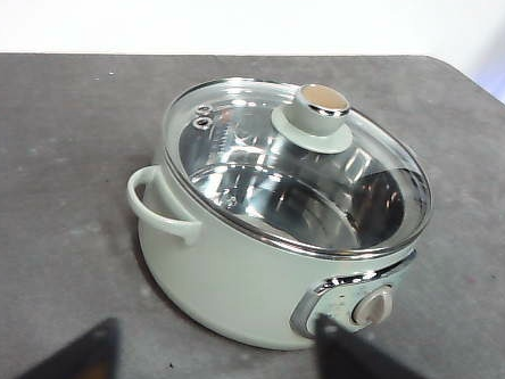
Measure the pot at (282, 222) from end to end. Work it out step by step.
Actual size ≈ 21.1 cm
Edge pixels: (155, 160), (405, 266)
Apparent size = √((405 - 155)² + (266 - 160)²) = 272 px
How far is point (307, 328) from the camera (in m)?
0.402
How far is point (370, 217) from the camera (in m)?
0.502
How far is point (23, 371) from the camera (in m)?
0.390
